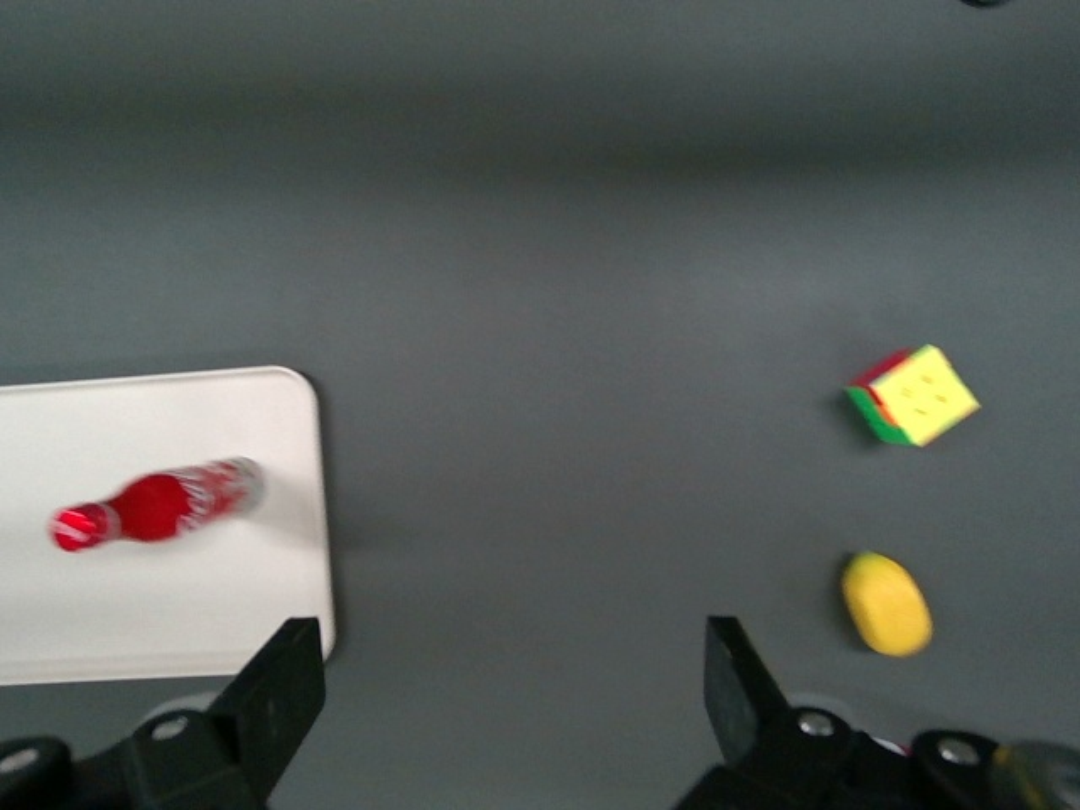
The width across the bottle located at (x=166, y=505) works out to 2 inches.
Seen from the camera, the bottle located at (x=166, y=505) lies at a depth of 17 inches.
